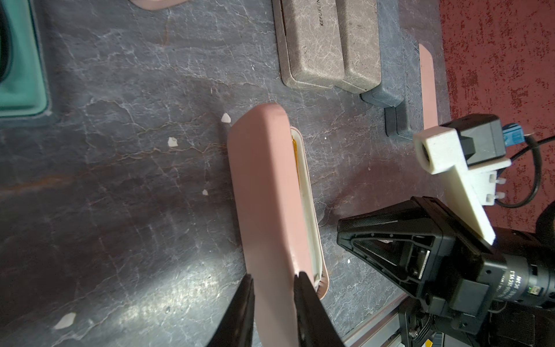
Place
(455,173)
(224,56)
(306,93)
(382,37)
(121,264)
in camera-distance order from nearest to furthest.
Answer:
(121,264) < (455,173) < (224,56) < (306,93) < (382,37)

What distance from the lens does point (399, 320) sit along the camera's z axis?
29.4 cm

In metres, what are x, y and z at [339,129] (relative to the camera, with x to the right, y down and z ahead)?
(0.085, -0.053, 0.257)

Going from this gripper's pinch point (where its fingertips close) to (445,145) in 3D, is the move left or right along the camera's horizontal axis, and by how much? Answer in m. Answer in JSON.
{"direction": "right", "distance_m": 0.128}

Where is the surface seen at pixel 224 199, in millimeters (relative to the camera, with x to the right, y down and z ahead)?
(-43, 22, 167)

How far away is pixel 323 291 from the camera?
0.700ft

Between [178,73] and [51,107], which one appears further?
[178,73]

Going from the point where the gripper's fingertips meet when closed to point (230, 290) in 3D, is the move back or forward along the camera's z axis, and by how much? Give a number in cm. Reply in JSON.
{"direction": "forward", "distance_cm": 6.9}

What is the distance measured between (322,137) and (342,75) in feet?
0.219

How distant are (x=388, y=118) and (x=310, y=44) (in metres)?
0.199

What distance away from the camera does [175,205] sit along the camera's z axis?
0.481ft

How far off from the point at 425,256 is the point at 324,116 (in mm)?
167

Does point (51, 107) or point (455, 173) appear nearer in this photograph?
point (51, 107)

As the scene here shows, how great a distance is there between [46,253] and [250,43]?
211 millimetres

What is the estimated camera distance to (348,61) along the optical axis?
227 millimetres

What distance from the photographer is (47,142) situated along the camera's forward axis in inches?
4.46

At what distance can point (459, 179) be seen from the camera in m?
0.147

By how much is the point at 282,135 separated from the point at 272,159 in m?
0.013

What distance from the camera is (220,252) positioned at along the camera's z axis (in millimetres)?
162

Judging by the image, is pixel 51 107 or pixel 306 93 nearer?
pixel 51 107

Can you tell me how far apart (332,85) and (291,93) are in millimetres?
49

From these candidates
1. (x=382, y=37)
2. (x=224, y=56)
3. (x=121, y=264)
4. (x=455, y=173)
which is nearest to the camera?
(x=121, y=264)

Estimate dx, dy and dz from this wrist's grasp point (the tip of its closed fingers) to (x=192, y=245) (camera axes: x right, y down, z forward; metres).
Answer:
(-0.064, 0.003, 0.056)

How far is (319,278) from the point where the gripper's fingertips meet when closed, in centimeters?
13.5

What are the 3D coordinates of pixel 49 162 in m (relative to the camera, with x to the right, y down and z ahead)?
(-0.131, -0.005, 0.113)

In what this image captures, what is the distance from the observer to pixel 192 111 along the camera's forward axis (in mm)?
159

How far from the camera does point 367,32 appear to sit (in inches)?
9.75
